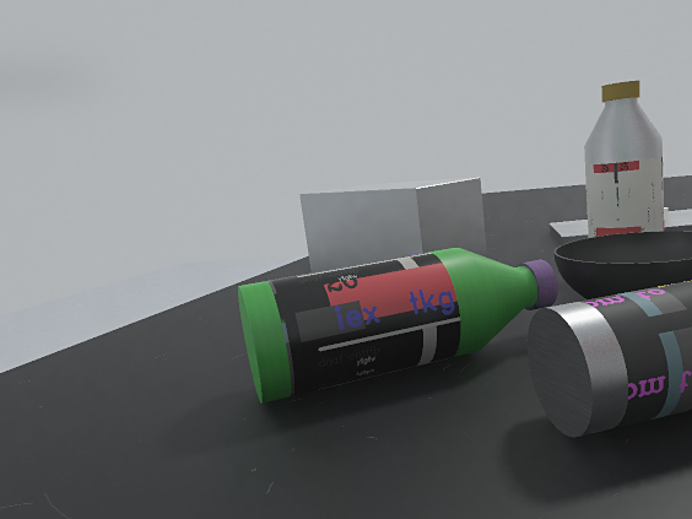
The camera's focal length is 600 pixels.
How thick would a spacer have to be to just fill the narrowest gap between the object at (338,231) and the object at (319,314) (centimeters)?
13.7

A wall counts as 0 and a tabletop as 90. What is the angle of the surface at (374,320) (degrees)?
13

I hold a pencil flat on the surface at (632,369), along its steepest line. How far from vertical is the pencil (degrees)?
13

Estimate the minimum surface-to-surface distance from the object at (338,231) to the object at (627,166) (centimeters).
9.3

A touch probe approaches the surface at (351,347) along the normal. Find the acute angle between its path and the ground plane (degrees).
7

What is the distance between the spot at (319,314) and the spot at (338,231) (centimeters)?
32.2

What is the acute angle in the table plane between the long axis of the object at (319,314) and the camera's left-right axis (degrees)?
15

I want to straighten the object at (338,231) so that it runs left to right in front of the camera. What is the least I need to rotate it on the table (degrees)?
55

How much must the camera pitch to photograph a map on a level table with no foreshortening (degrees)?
81

